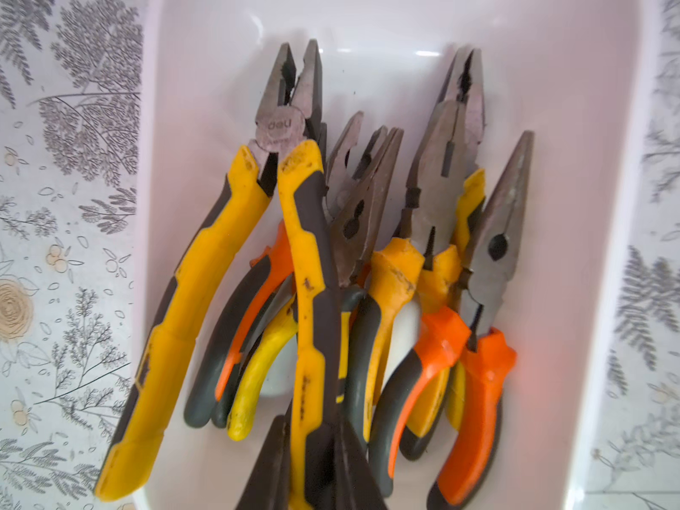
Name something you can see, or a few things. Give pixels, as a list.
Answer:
- box (563, 177)
- yellow pliers (306, 264)

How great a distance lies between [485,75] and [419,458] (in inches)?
7.37

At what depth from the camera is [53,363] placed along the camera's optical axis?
17.7 cm

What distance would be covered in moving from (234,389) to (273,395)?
3.6 centimetres

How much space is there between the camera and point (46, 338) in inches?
6.94

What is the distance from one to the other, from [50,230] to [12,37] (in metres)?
0.116

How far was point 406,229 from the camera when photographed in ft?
0.431

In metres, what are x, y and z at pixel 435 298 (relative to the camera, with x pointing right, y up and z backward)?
(0.043, -0.019, -0.135)

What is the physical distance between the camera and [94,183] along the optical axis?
17.1cm

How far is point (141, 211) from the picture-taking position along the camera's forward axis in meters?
0.104

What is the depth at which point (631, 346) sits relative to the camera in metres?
0.160

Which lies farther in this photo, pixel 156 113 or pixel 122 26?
pixel 122 26

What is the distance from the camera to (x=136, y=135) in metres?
0.170

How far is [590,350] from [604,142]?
0.061 metres

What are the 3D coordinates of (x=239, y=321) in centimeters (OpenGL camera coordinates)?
(-4.6, -2.9, -12.7)

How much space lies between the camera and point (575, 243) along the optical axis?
0.335 feet

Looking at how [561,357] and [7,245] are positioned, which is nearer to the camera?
[561,357]

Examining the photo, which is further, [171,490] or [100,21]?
[100,21]
